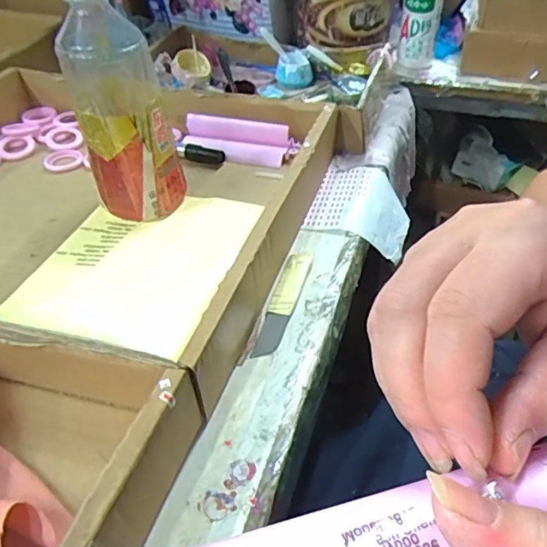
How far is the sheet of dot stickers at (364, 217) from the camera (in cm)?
48.8
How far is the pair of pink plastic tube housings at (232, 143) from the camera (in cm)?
52.6
